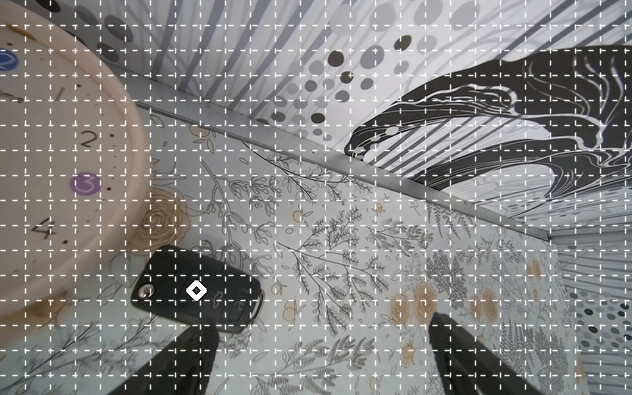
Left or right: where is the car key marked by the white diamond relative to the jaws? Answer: left
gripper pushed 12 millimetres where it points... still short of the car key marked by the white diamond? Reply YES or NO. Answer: YES
